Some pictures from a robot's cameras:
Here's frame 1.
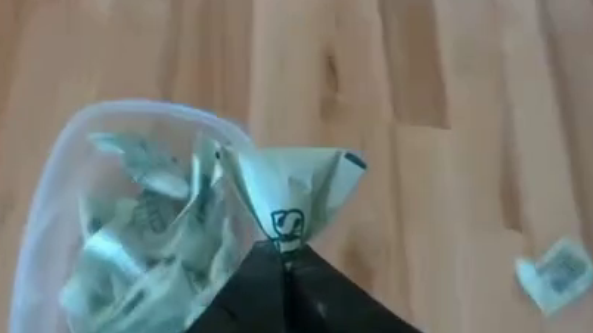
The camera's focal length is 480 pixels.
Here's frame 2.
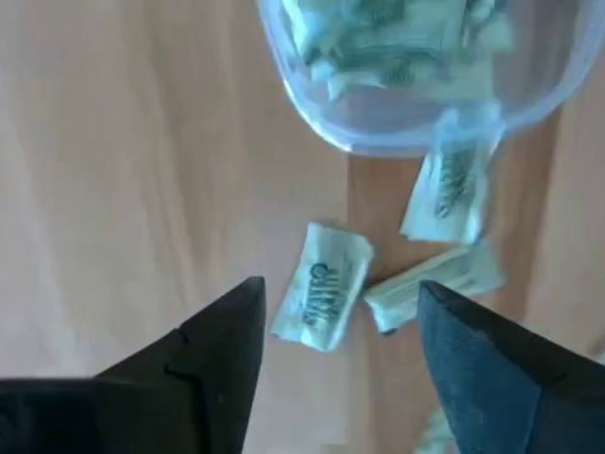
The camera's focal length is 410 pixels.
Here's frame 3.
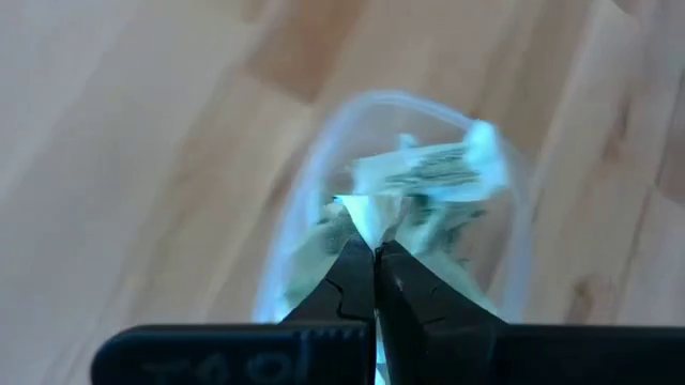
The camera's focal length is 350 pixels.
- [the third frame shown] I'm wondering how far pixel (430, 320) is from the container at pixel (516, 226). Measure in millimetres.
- It comes to 165 mm.
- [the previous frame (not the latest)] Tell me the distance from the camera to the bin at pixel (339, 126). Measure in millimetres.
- The depth is 166 mm.
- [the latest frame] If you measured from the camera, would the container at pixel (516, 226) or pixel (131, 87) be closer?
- Pixel (131, 87), I think.
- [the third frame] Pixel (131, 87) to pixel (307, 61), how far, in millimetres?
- It comes to 80 mm.
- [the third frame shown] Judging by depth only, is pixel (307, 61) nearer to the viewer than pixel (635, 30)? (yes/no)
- yes
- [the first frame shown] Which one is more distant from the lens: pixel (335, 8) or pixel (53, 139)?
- I'd go with pixel (335, 8).
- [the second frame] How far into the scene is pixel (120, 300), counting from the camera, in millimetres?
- About 194 mm from the camera.
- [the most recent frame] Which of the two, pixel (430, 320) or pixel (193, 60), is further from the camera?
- That would be pixel (193, 60).
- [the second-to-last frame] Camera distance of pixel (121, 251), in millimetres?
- Roughly 186 mm.
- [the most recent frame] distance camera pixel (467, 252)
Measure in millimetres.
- Roughly 191 mm.
